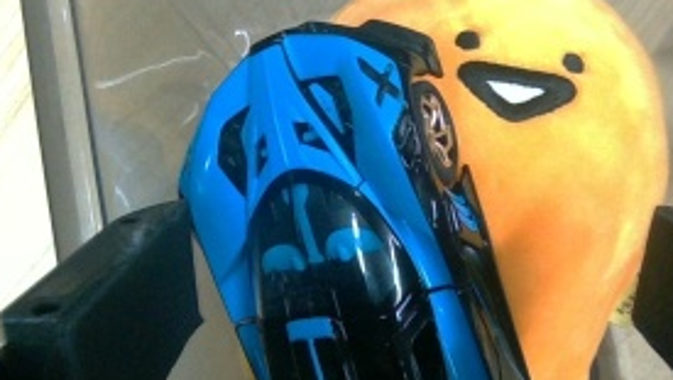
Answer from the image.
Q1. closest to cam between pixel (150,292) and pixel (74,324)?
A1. pixel (74,324)

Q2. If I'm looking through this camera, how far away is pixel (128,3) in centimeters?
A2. 24.5 cm

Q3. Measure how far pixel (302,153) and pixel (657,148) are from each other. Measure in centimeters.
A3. 9.2 cm

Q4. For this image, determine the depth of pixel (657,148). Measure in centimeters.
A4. 13.3 cm

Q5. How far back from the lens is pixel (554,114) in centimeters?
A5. 12.3 cm

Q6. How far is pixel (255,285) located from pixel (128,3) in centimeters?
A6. 17.6 cm

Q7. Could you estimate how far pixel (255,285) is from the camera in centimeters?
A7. 12.5 cm

